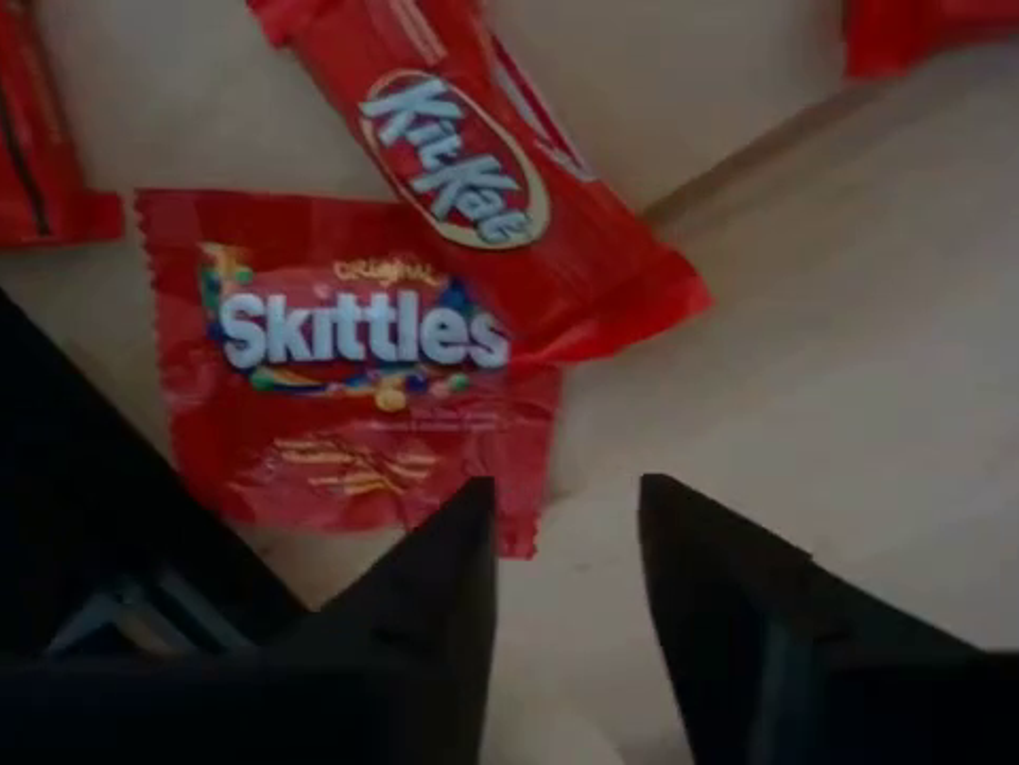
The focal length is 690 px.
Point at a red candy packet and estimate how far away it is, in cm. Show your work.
Pixel: (351, 400)
Edge pixels: (160, 342), (558, 394)
Span in the image = √((558 - 160)² + (394 - 342)²) = 401 px
Actual span ≈ 8.0 cm
Depth = focal length × actual span / span in the image = 690 × 8.0 / 401 = 13.8 cm
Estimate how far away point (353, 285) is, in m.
0.126
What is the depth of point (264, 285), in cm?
12.8
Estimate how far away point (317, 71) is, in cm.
11.3
